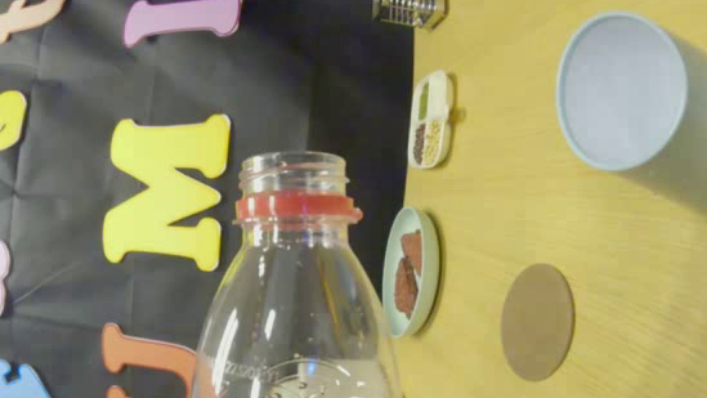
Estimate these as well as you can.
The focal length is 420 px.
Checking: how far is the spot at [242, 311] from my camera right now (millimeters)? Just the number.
93
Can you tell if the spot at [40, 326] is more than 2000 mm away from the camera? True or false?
False
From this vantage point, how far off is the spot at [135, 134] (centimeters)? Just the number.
84.1
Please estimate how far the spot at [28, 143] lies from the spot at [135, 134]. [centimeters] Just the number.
33.2
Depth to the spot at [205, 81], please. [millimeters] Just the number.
849
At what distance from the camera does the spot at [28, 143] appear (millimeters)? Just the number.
842
